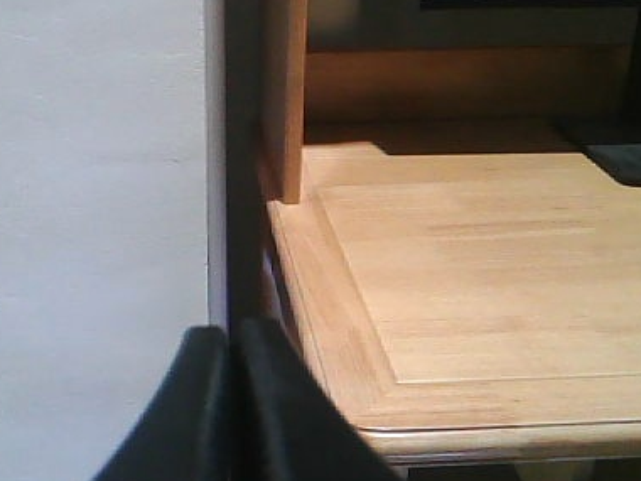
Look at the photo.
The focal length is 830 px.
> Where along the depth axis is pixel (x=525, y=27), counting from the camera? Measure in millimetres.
965 millimetres
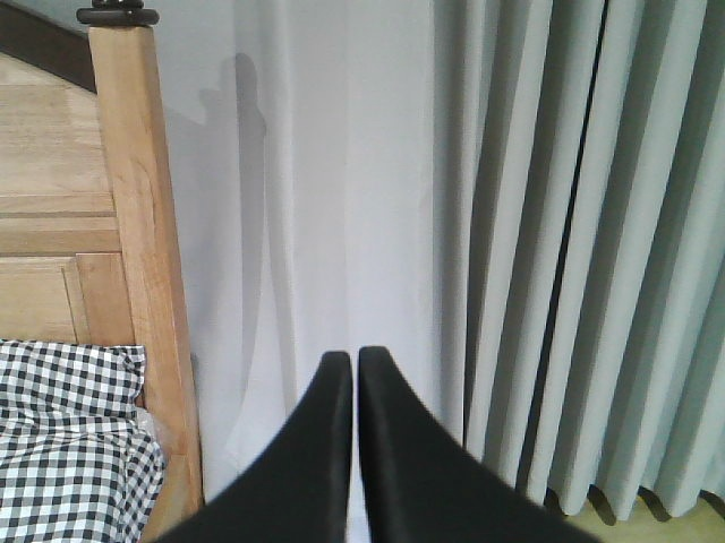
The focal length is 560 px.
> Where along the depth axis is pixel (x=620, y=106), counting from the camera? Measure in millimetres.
928 millimetres
